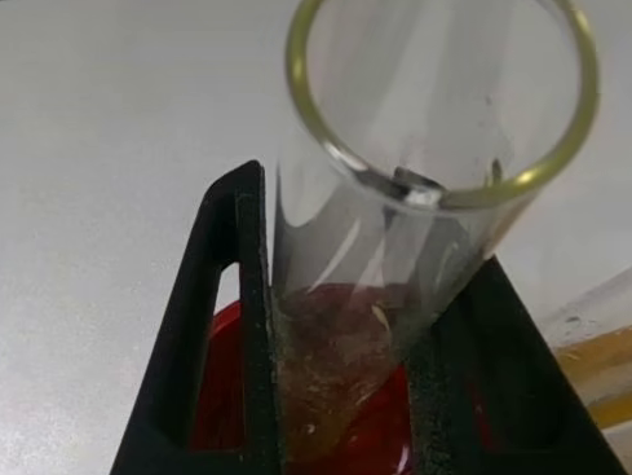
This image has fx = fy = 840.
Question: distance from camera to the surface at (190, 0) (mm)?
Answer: Its depth is about 303 millimetres.

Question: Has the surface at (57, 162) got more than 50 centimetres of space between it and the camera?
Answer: No.

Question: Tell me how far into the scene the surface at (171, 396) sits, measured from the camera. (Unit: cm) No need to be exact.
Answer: Approximately 9 centimetres.

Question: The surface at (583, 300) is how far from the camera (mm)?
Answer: Looks like 269 millimetres.

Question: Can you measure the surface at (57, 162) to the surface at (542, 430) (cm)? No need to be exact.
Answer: They're about 23 centimetres apart.

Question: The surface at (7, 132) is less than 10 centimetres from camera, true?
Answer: No.

